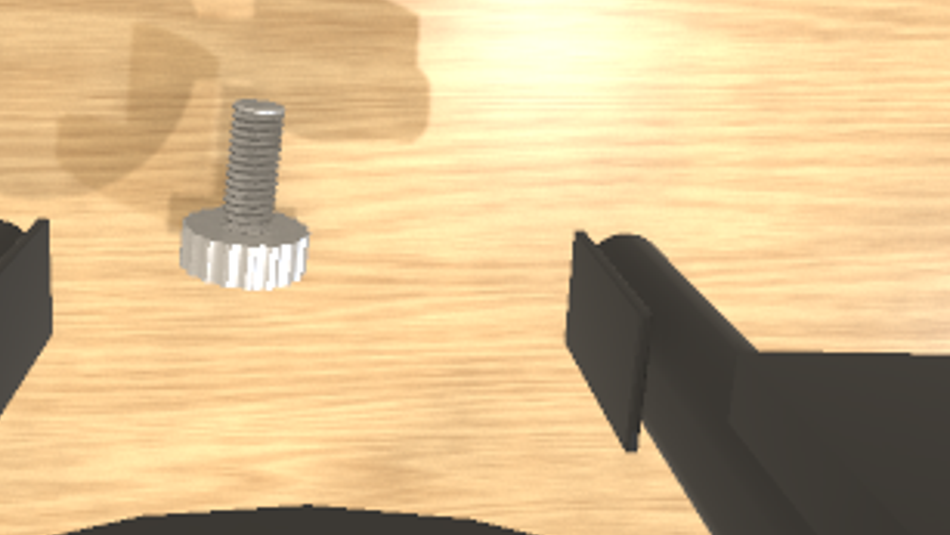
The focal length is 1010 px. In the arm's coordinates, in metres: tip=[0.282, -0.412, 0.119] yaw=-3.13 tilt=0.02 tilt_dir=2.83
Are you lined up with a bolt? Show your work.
Bolt: pixel (249, 221)
Spot straight below the gripper: (308, 140)
Gap right in the picture ≈ -0.012 m
Gap up in the picture ≈ -0.015 m
Picture right, in the arm's axes = (cos(yaw), sin(yaw)) = (cos(-3.13), sin(-3.13)) = (-1.000, -0.012)
Picture up, in the arm's axes = (-sin(yaw), cos(yaw)) = (0.012, -1.000)
Move = gap right × picture right + gap up × picture up = -0.012 × (-1.000, -0.012) + (-0.015) × (0.012, -1.000) = (0.012, 0.015) m
New position = tip + move = (0.282, -0.412) + (0.012, 0.015) = (0.294, -0.397) m
Length of the move = √(0.012² + 0.015²) = 0.019 m
Lined up (within 0.02 m)? 0.019 < 0.02, so yes
